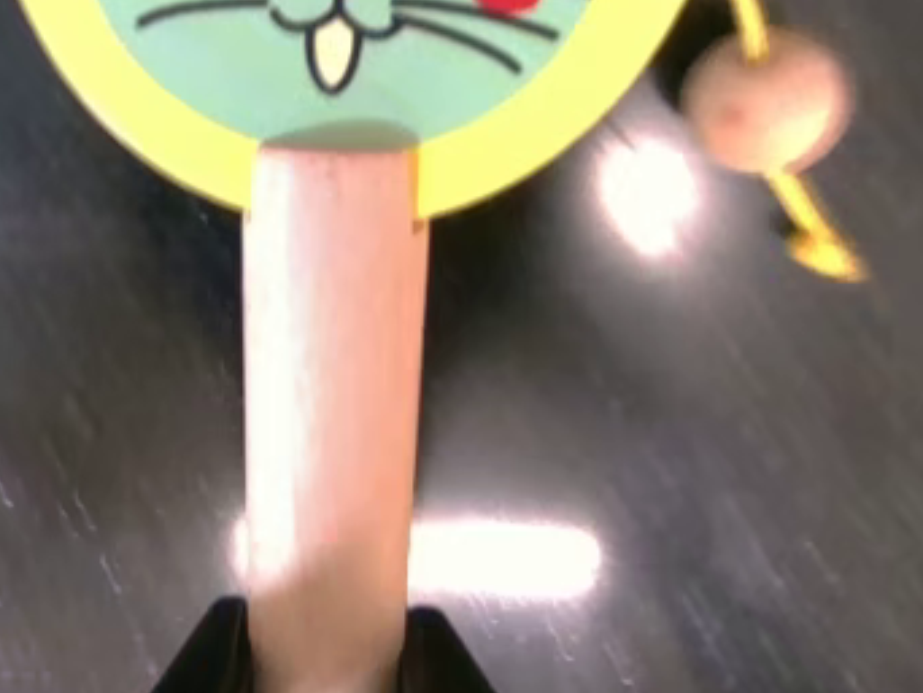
**Question:** Where should a robot be, left or right of the bead near (765, 106), to pull it away from the side edge of the picture it's nearest?
1: right
2: left
**Answer:** 2

**Question:** After a left-right flip of the image, is the bead near (765, 106) to the right or left of the drum rattle toy?
1: right
2: left
**Answer:** 2

